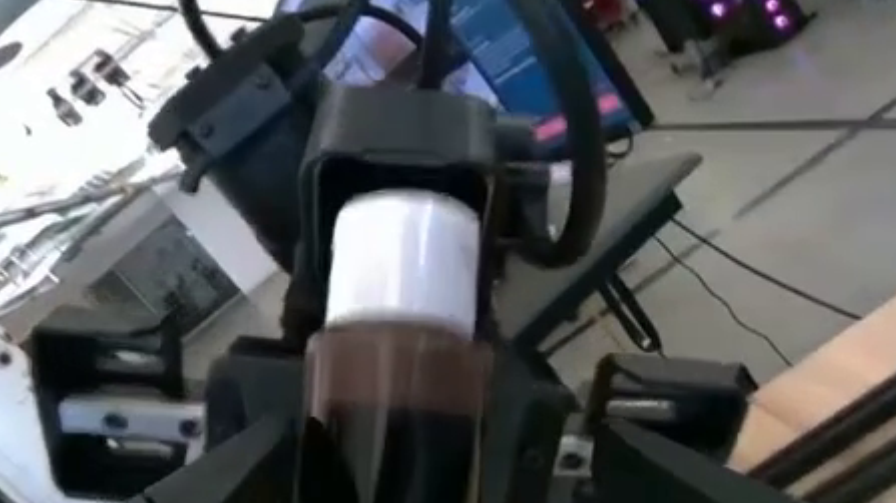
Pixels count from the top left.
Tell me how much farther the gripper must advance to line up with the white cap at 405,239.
1.2 centimetres or so.
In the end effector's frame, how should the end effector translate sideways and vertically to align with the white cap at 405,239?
It's 0.7 centimetres to the left and 3.2 centimetres up.
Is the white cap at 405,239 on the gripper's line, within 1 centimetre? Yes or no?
no
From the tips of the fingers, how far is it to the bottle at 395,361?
My estimate: 1.9 centimetres.
